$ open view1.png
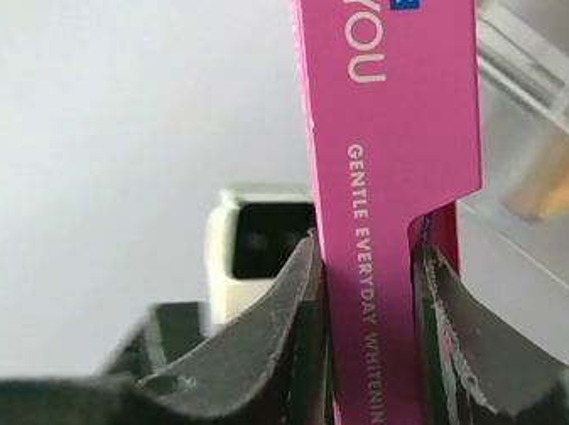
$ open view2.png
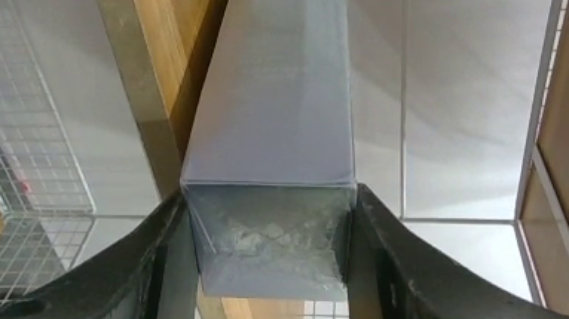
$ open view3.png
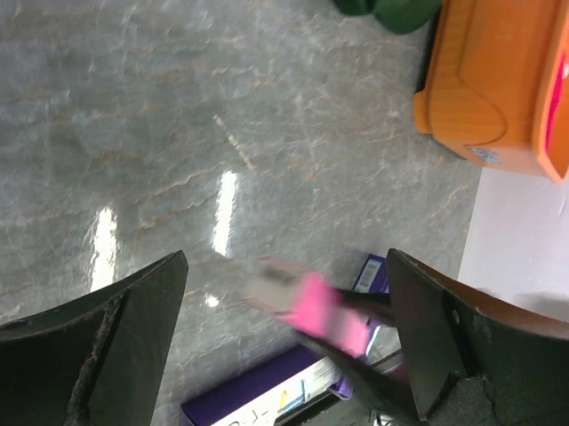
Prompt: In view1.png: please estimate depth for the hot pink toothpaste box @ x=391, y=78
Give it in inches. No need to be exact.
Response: 5 in

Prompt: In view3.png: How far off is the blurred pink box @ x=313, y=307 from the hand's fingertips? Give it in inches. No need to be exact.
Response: 3 in

